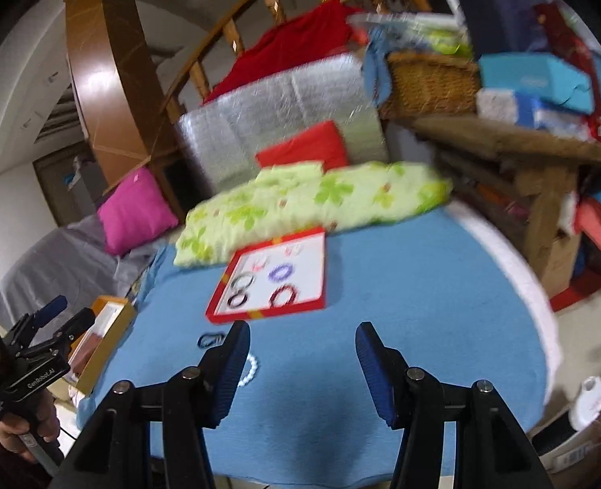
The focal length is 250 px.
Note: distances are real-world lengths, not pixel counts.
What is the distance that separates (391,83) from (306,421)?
0.873m

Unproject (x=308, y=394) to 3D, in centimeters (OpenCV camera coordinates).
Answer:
(1.2, 21.6, 30.8)

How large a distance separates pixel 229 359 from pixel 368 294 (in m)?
0.389

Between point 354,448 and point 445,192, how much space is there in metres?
0.655

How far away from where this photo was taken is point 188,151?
1.176 meters

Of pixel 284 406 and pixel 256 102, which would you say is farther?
pixel 256 102

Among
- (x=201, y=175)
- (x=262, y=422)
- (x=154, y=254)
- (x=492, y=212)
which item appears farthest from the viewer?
(x=201, y=175)

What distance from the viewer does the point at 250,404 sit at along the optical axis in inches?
12.58

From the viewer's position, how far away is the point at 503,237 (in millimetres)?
455

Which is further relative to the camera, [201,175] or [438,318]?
[201,175]

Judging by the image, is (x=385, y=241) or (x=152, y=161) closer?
(x=385, y=241)

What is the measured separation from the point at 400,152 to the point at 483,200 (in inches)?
19.13

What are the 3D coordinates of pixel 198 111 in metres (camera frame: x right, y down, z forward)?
(-0.512, -0.684, 1.047)

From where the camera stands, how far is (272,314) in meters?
0.468

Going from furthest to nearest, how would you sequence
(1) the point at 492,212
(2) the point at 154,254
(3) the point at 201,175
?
(3) the point at 201,175
(2) the point at 154,254
(1) the point at 492,212

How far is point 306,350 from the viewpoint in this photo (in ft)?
1.243

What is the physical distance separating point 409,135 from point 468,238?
80.0 centimetres

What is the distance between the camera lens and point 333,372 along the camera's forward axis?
32.9cm

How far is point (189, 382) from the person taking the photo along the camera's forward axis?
6.7cm

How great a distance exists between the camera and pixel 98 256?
2.661ft

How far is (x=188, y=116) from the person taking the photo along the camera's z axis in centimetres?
106.0

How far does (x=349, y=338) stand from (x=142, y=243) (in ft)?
3.282

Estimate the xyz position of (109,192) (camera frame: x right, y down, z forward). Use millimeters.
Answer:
(-1067, -311, 1058)
